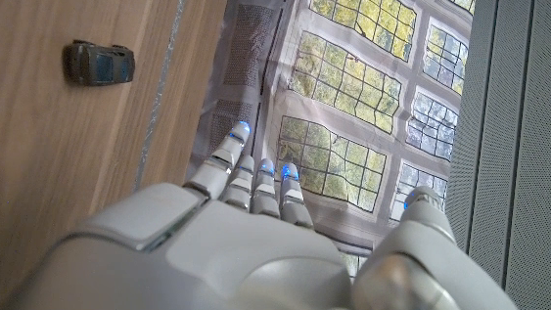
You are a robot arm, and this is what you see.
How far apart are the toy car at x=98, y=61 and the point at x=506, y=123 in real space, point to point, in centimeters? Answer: 180.4 centimeters
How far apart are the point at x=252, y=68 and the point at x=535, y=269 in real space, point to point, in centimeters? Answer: 150.3 centimeters
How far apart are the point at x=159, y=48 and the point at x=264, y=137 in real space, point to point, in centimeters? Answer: 31.6 centimeters
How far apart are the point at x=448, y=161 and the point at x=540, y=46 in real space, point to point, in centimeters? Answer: 111.6 centimeters
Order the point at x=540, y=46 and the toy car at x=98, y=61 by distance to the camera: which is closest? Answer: the toy car at x=98, y=61
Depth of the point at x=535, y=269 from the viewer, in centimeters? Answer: 91.7 centimeters
